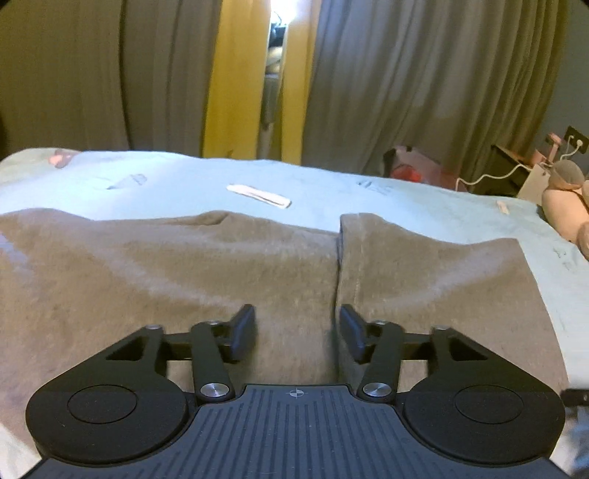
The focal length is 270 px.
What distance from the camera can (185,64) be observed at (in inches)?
27.42

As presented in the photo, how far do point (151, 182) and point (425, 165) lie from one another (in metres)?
1.06

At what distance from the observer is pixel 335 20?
2.326 feet

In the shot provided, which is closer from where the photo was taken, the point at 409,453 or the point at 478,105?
the point at 409,453

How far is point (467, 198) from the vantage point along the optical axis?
0.51 m

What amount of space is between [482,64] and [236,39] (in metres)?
1.03

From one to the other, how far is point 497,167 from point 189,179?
1.41 m

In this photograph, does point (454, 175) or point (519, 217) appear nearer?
point (519, 217)

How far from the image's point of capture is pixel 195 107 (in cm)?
80.4

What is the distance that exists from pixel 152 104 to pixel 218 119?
24.6 cm

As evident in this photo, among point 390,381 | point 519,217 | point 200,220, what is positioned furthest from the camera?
point 519,217

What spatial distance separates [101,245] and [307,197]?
0.890 ft

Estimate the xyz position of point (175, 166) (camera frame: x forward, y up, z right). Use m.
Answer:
(0.400, 0.121, -0.198)

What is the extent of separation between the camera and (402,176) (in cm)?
102.2

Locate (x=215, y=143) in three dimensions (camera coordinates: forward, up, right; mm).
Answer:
(917, 356, -297)

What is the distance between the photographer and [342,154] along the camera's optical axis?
104.7 cm

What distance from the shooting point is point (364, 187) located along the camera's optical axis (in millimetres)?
449

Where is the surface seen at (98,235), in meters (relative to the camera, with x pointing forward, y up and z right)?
(0.202, 0.006, -0.181)

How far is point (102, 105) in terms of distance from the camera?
0.70 meters

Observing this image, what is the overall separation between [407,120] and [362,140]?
9.48 inches

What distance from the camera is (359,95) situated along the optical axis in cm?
89.6

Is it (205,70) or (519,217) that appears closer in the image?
(519,217)

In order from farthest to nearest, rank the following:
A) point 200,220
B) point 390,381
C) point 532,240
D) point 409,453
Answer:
point 532,240, point 200,220, point 390,381, point 409,453
